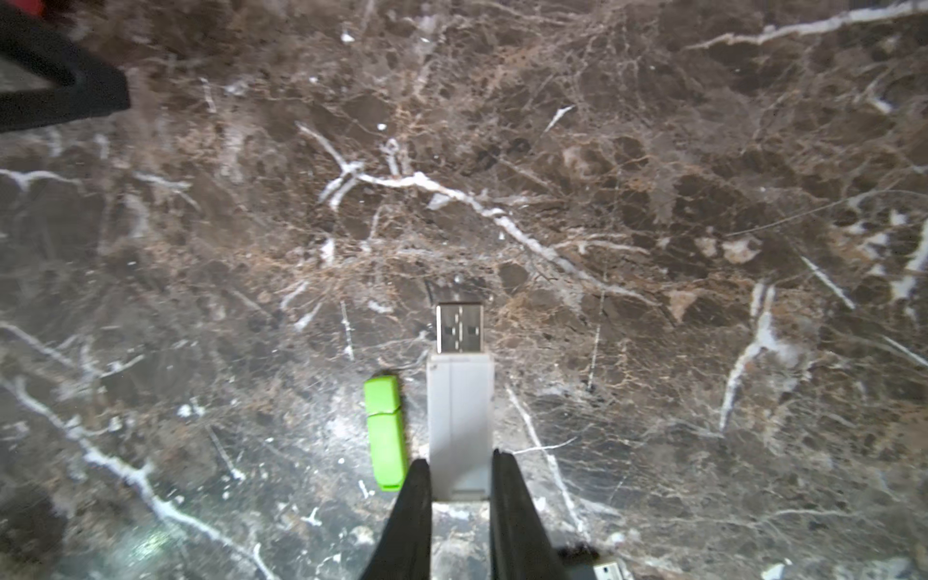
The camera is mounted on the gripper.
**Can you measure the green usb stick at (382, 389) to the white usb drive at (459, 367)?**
Around 11.2 centimeters, point to point.

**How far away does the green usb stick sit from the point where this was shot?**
Depth: 18.7 centimeters.

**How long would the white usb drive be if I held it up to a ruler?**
I make the white usb drive about 5.4 centimeters.

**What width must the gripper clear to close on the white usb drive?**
It measures about 1.8 centimeters.

